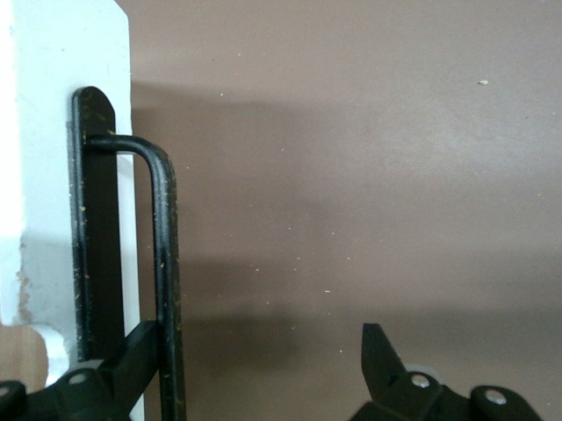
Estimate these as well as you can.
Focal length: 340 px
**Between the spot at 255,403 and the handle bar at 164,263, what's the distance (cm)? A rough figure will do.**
Approx. 22 cm.

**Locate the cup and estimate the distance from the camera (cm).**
This photo doesn't show any cup.

